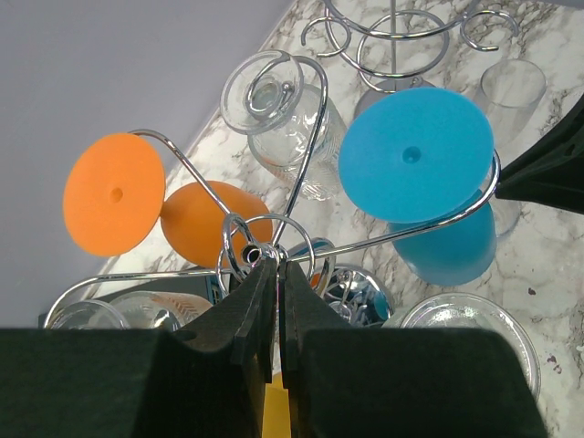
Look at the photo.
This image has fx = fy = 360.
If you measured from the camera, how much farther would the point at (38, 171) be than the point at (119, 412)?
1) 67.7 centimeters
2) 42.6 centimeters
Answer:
2) 42.6 centimeters
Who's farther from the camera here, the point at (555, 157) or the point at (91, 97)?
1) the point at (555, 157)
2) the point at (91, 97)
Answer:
2) the point at (91, 97)
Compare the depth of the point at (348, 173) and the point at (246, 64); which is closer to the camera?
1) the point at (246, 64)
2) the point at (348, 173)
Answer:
2) the point at (348, 173)
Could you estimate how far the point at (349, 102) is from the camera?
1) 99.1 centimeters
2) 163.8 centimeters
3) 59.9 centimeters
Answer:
3) 59.9 centimeters
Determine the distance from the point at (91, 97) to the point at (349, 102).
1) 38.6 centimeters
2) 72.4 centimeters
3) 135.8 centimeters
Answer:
1) 38.6 centimeters
